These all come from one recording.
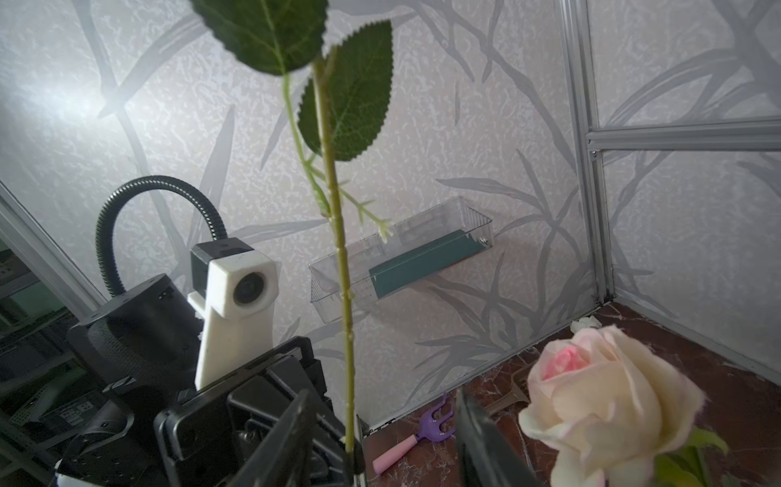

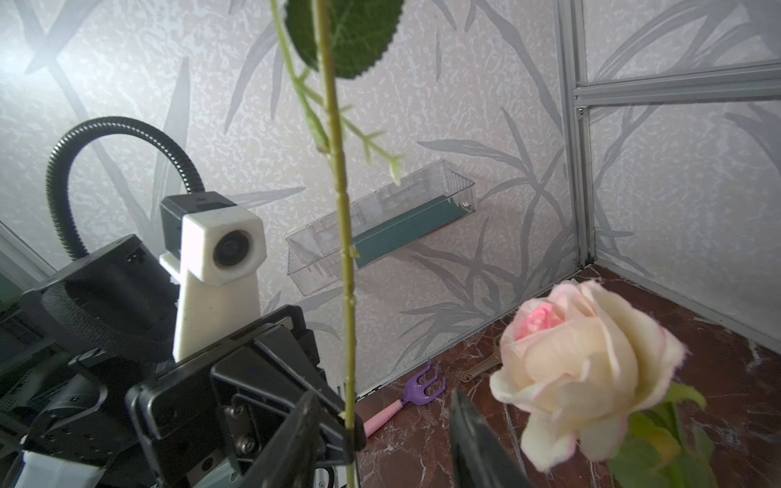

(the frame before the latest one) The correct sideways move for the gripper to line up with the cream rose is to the right.
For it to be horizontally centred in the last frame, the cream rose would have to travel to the left.
